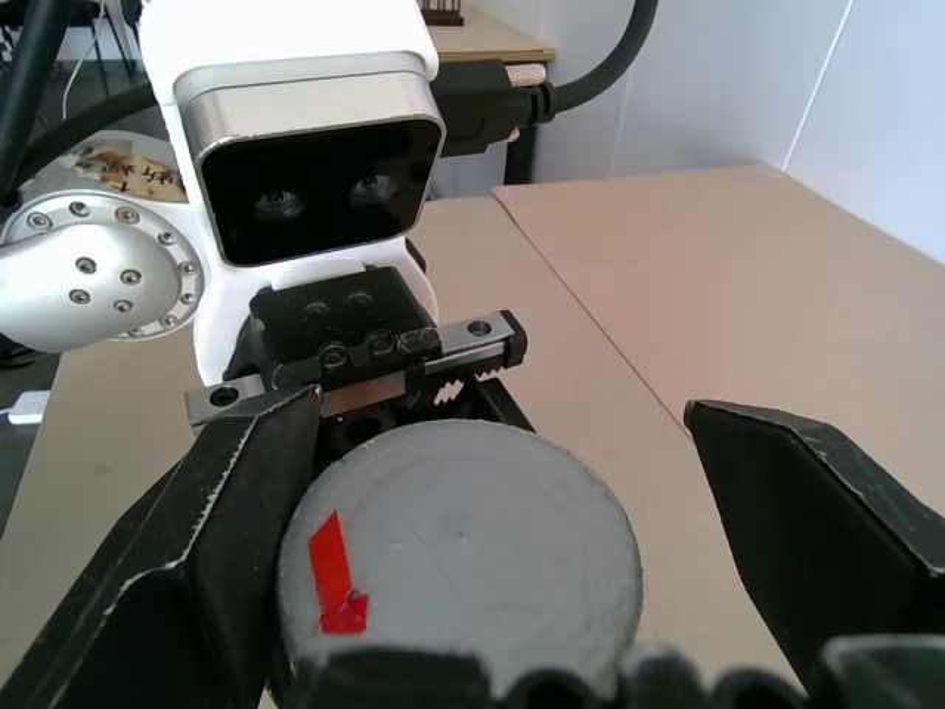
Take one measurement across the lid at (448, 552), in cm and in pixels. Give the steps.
True span ≈ 5.0 cm
Edges: (285, 535), (642, 574)
Span in the image = sqrt((642 - 285)^2 + (574 - 535)^2) = 359 px
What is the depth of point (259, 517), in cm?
7.1
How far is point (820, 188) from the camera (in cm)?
73.2
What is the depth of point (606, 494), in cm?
9.3
